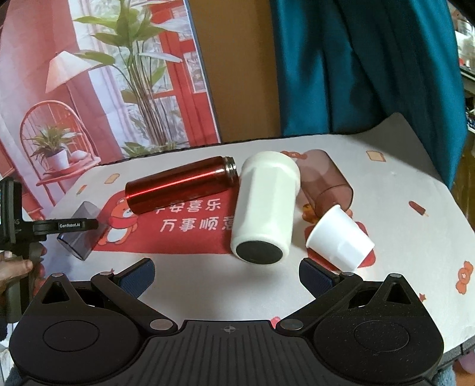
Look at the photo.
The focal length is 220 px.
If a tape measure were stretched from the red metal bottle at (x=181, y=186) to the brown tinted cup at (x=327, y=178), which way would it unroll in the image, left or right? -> right
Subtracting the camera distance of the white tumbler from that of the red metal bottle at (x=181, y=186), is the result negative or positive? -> positive
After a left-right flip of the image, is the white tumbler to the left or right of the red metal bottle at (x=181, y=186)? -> left
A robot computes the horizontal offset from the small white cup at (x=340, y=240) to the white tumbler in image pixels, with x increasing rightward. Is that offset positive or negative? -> negative
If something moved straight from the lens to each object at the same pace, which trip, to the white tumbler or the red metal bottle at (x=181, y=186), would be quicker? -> the white tumbler
